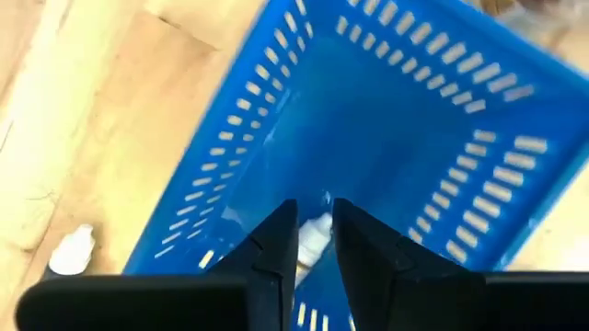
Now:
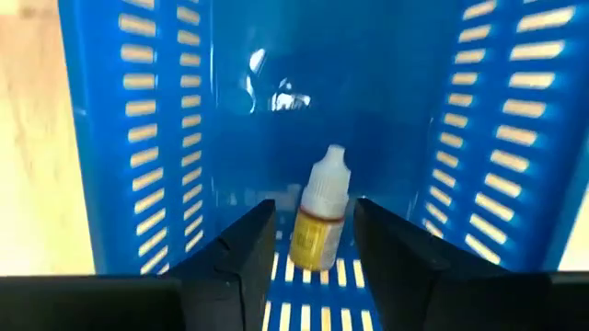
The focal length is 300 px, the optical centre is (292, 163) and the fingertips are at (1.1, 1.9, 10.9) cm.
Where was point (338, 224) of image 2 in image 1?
[308, 270]
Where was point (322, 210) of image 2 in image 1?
[303, 258]
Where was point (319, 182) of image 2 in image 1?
[308, 236]
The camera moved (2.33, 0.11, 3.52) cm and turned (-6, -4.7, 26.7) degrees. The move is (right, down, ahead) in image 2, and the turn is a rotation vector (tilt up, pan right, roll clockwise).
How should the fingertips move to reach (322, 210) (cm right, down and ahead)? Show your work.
Same point in image 1: (303, 258)
Lens distortion: small
Corrected for the turn = (303, 258) rotated by (6, 4.7, -26.7) degrees = (360, 206)
Shift in x = 360 - 322 = 38 px
Pixels from centre = 360 - 292 = 68 px
Depth = (focal length * move right - pixels from centre * move ahead) / shift = (300 * 2.33 - 68 * 3.52) / 38 = (699 - 239.36) / 38 = 459.64 / 38 = 12.1 cm
Right of the camera = (x - centre x) * depth / focal length = (322 - 292) * 12.1 / 300 = 1.2 cm
Down from the camera = (y - centre y) * depth / focal length = (210 - 163) * 12.1 / 300 = 1.9 cm
From the fingertips = (right, down, depth) - fingertips = (1.2, 1.9, 12.1) - (1.1, 1.9, 10.9) = (0.1, 0.0, 1.2) cm
Would closing now pinch that exact spot? maybe
